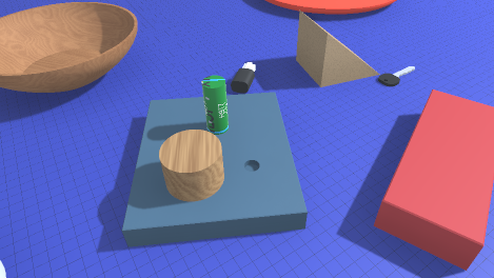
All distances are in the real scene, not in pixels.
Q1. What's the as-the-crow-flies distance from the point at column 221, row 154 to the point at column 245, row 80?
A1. about 134mm

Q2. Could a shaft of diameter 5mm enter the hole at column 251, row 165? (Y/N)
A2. Y

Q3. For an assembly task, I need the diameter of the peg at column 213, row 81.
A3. about 17mm

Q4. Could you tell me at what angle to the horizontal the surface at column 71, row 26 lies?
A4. about 46°

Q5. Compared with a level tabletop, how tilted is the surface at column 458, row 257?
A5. about 90°

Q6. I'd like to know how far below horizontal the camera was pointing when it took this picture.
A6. about 42°

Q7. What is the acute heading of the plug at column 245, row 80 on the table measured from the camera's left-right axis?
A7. about 75°

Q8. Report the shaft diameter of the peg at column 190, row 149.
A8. about 39mm

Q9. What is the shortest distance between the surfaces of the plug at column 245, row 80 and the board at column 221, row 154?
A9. about 25mm

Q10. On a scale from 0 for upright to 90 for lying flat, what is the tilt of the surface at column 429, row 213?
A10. about 89°

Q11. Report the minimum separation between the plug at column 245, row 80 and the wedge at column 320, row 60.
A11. about 53mm

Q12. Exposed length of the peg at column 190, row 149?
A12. about 27mm

